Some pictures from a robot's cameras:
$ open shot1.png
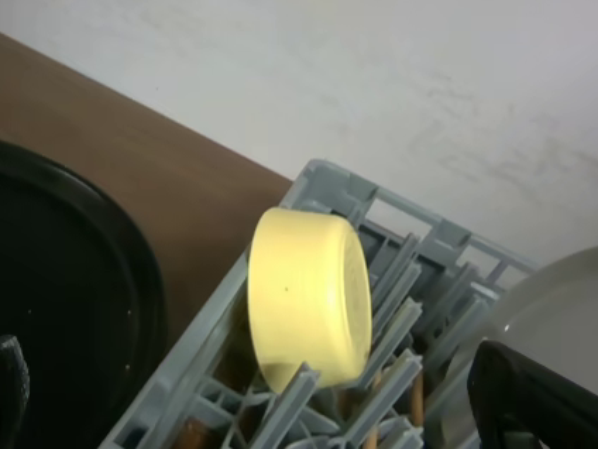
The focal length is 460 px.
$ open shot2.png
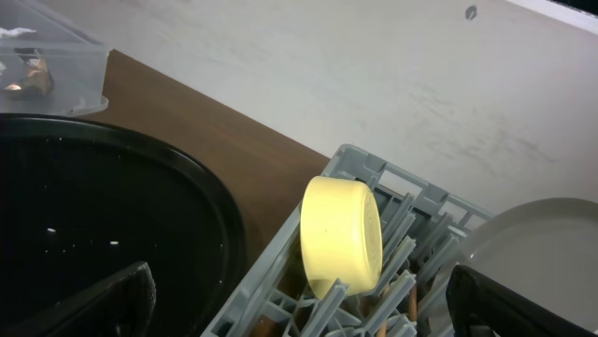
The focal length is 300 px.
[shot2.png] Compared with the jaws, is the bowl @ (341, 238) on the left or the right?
Right, I think.

